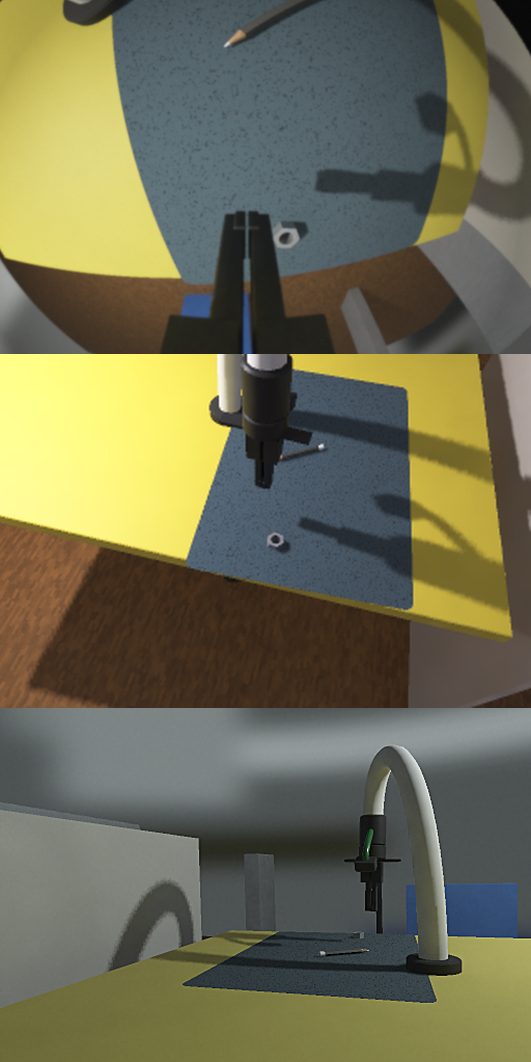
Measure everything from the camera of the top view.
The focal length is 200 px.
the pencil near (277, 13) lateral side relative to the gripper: Right
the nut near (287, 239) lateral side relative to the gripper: Right
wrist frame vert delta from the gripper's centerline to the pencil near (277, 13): Up by 15.2cm
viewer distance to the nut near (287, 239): 21.7cm
